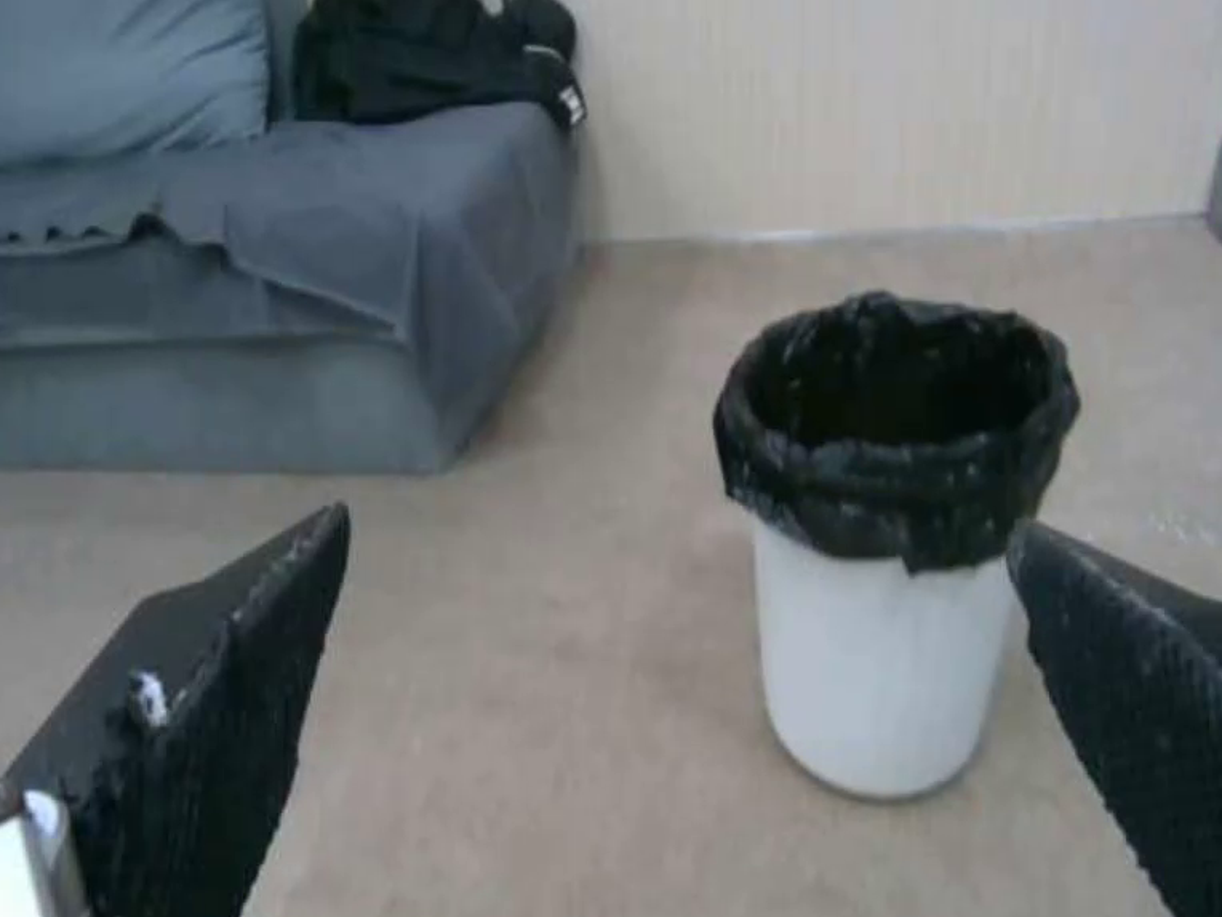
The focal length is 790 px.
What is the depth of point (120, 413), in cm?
123.3
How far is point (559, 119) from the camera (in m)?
1.424
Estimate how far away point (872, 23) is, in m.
1.444
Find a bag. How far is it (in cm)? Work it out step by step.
Location: (858, 461)
Endpoints: (722, 393), (1057, 462)
Apparent size = √((1057 − 722)² + (462 − 393)²) = 342 px
True size ≈ 24.0 cm
Depth = focal length × true size / apparent size = 790 × 24.0 / 342 = 55.4 cm
